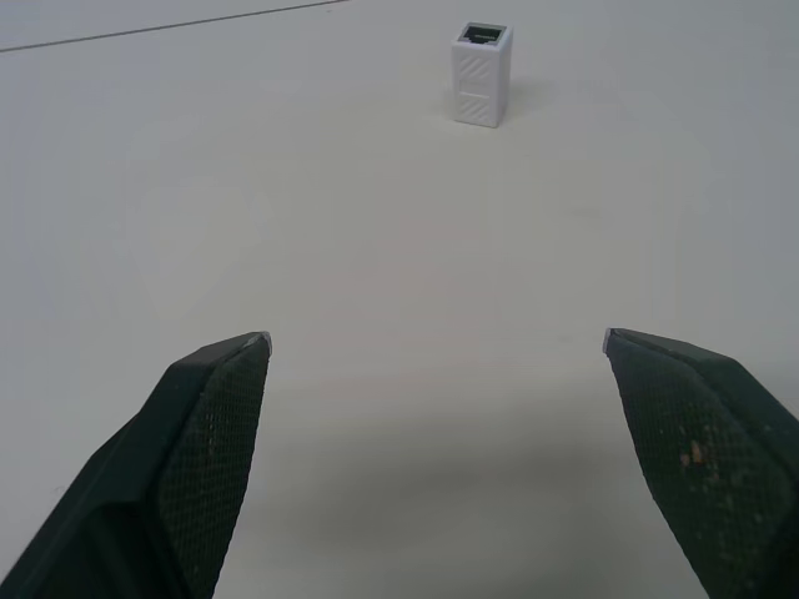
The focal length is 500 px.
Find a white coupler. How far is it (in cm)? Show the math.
Location: (481, 75)
Endpoints: (452, 73), (508, 76)
Apparent size = √((508 − 452)² + (76 − 73)²) = 56 px
Physical size ≈ 2.3 cm
Depth = focal length × physical size ÷ apparent size = 500 × 2.3 ÷ 56 = 20.5 cm
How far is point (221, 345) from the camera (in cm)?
8.9
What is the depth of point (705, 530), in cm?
6.9
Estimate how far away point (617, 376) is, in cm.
9.8
